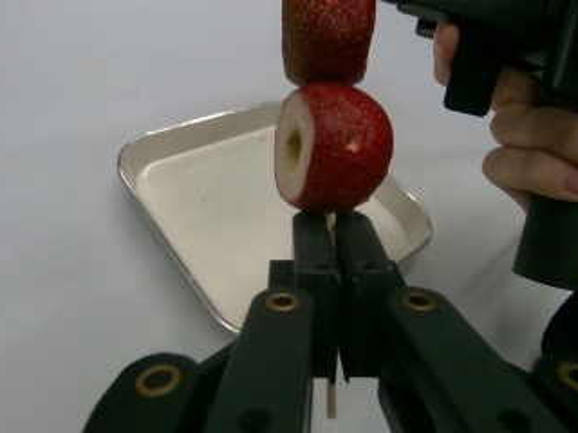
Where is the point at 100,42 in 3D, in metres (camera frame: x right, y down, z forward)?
(-0.157, -0.145, 0.323)

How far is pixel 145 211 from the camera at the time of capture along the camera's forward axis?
19.8cm

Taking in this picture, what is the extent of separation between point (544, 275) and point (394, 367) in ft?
0.308

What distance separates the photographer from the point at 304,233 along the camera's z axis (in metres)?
0.093

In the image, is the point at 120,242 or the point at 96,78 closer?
the point at 120,242

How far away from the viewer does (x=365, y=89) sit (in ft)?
1.224

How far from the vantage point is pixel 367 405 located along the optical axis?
7.07 inches

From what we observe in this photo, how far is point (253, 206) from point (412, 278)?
0.105 metres

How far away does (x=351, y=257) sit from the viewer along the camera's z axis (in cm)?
8.2

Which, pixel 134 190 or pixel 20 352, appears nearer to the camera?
pixel 20 352

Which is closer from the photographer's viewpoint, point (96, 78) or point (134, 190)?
point (134, 190)

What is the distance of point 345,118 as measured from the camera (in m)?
0.087

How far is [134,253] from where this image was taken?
203 millimetres

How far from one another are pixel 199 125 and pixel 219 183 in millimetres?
42

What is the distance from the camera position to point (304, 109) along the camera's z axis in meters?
0.092

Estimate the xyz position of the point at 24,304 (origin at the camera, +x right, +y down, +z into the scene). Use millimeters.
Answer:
(-119, 39, 174)

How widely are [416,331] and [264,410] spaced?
28 millimetres

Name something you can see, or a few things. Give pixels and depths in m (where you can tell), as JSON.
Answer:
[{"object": "metal tray", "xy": [176, 143], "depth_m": 0.250}, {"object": "red fruit slice", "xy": [335, 147], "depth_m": 0.087}, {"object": "skewer stick", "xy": [331, 397]}]
